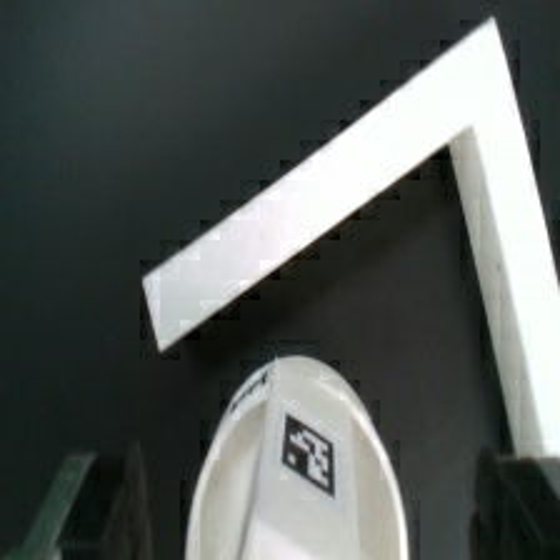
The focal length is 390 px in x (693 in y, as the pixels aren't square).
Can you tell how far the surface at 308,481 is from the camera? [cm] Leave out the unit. 13.6
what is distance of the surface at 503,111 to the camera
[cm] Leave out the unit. 17.4
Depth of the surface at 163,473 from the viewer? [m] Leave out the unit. 0.212
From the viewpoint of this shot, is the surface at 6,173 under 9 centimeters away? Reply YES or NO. NO
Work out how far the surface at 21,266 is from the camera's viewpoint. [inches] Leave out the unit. 8.3
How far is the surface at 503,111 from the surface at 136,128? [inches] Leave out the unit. 7.0
